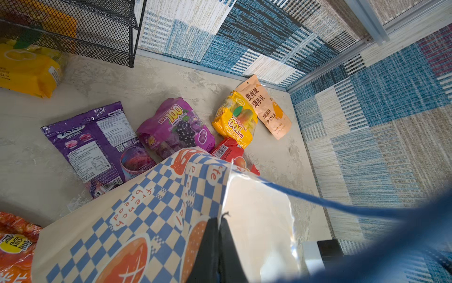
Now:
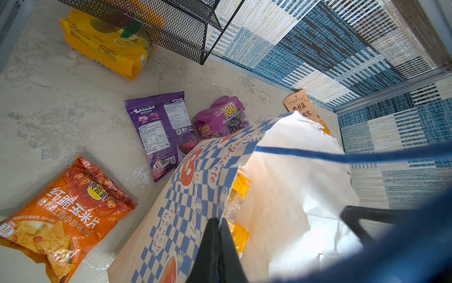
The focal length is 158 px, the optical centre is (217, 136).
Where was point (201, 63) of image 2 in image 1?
[131, 66]
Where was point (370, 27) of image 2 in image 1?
[298, 8]
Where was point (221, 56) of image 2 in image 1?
[161, 53]
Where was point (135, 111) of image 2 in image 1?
[59, 137]
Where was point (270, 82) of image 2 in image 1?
[221, 73]
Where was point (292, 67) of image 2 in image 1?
[238, 55]
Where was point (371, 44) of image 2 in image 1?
[303, 24]
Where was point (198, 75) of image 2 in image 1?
[136, 79]
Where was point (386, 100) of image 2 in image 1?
[326, 74]
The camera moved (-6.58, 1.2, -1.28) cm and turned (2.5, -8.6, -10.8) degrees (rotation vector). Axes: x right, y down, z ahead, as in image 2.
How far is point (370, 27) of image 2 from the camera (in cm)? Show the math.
Match in image 1: (298, 8)
Lens distortion: small, but non-square pixels can throw off triangulation
Depth ≈ 44.2 cm
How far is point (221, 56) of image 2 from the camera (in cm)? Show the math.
Match in image 1: (161, 53)
Lens distortion: small, but non-square pixels can throw off triangulation
Depth ≈ 54.6 cm
